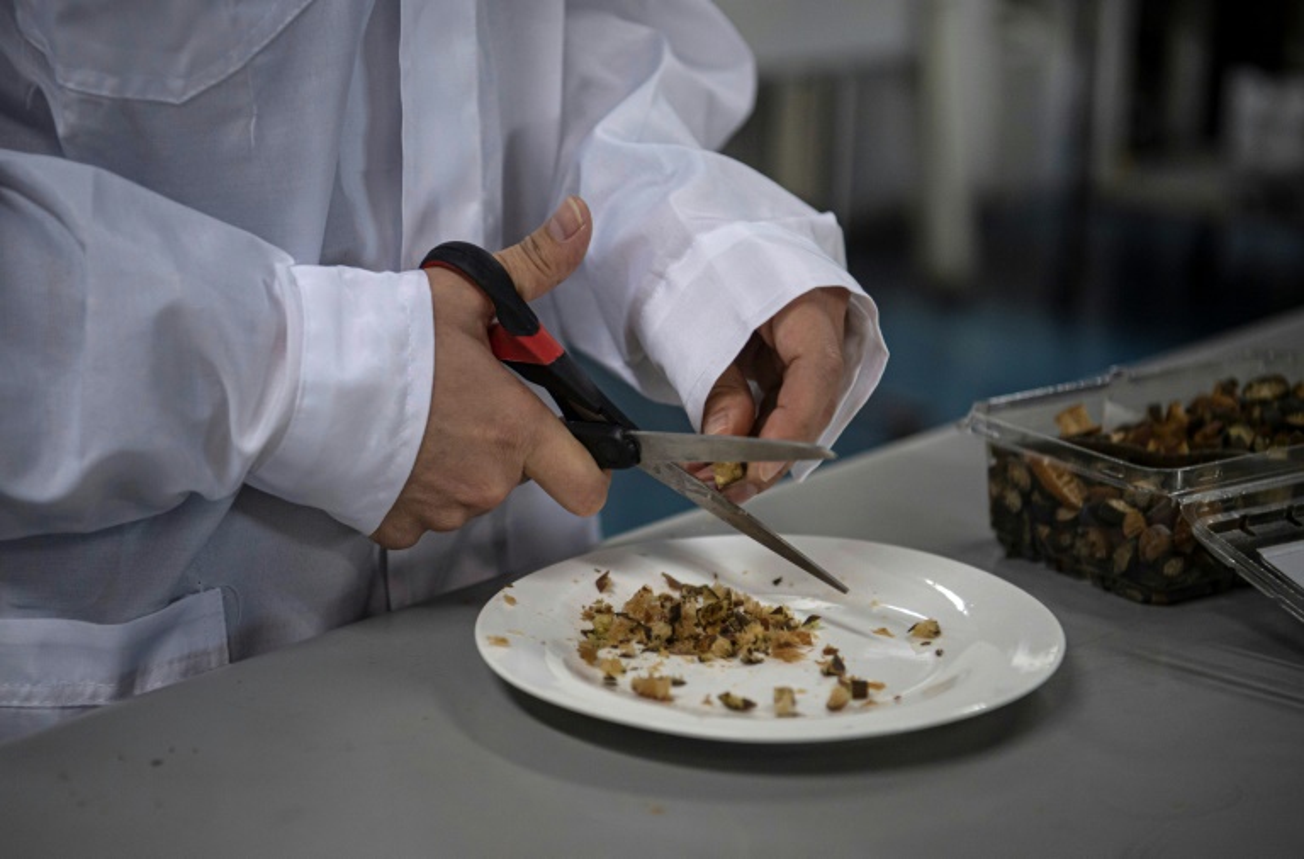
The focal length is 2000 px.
1. Give an estimate of the overall length of the scissors blade seen at (736, 518).
9.7 cm
2. What's the physical length of the scissors seen at (608, 418)?
21.7 cm
3. what is distance between the white ceramic plate seen at (878, 598) and the scissors seen at (608, 418)
13.4 cm
4. Determine the length of the white ceramic plate seen at (878, 598).
22.7 cm
